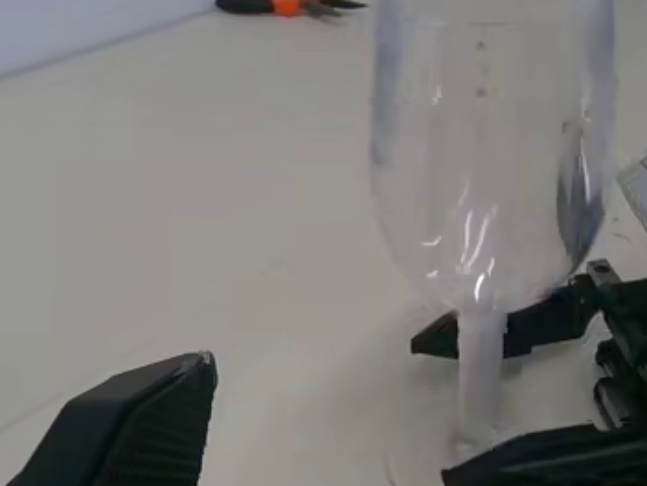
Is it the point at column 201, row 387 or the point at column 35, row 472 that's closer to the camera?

point at column 35, row 472

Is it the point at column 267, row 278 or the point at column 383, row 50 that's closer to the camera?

point at column 383, row 50

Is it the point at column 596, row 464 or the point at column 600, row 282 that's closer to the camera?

point at column 596, row 464

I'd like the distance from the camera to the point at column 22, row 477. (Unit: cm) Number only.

6.9

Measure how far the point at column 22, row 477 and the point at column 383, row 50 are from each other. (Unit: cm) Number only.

15.4

